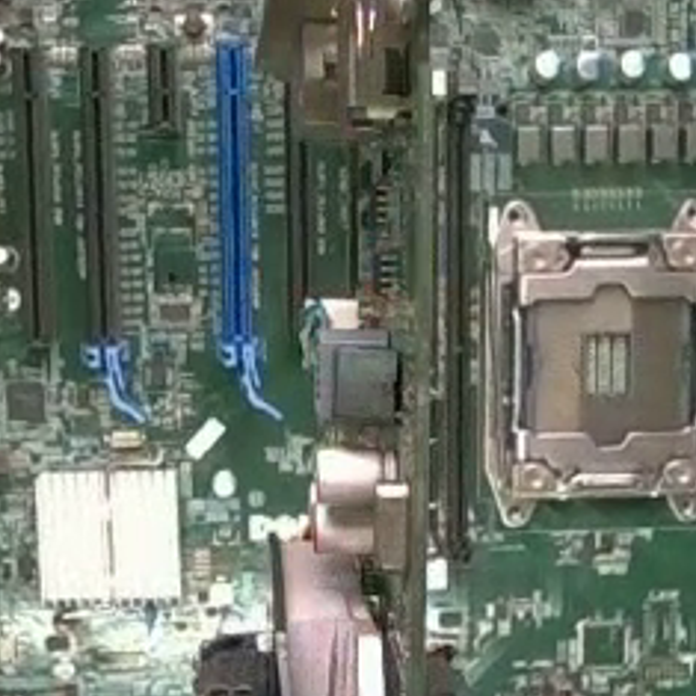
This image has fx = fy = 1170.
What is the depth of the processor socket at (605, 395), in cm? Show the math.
Actual size ≈ 8.3 cm
Edges: (605, 232), (605, 496)
Size in pixels = 496 - 232 = 264 px
Distance from the camera = focal length * actual size / size in pixels = 1170 * 8.3 / 264 = 36.8 cm
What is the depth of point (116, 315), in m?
0.360
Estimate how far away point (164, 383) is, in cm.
36.4
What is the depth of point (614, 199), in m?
0.363
